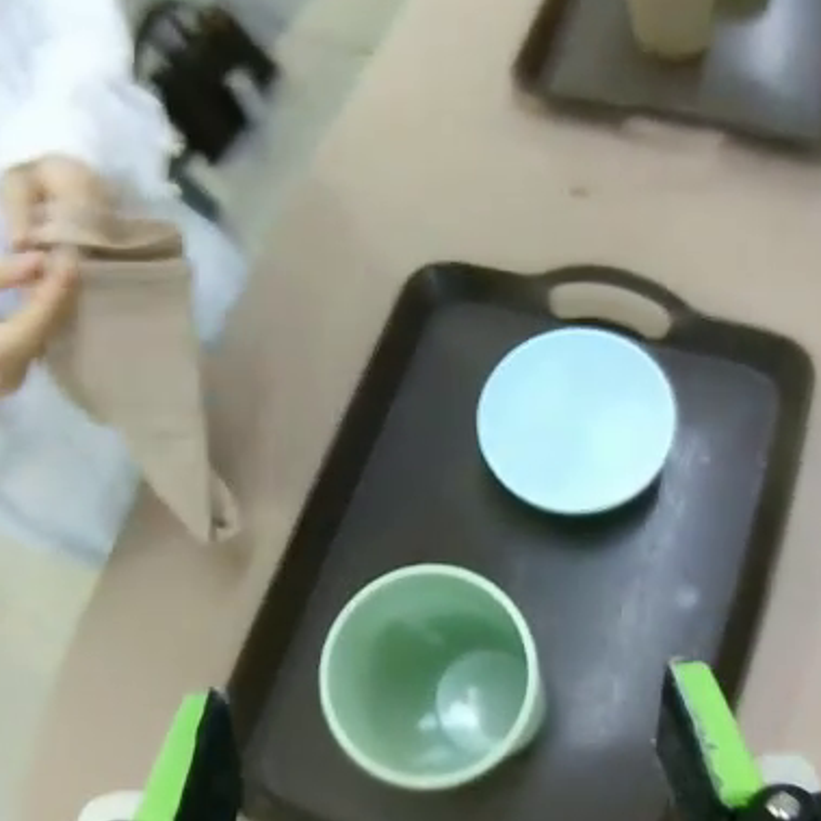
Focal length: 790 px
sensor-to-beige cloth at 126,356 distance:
0.445 metres
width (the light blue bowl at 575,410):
0.115 metres
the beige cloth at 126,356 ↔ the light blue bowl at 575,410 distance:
0.264 metres
